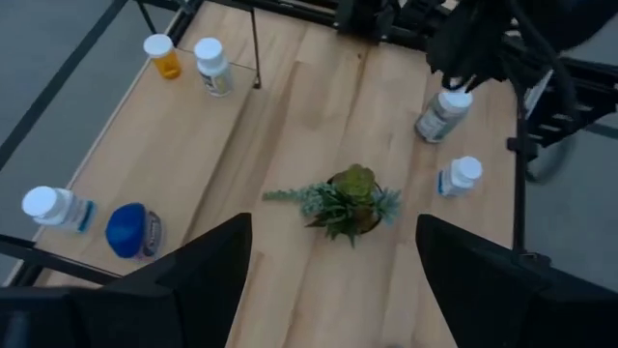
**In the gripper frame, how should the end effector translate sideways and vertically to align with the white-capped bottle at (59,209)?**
It's 13.2 inches to the left and 4.7 inches down in the gripper's frame.

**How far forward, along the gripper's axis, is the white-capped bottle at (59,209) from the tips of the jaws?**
It's 10.3 inches.

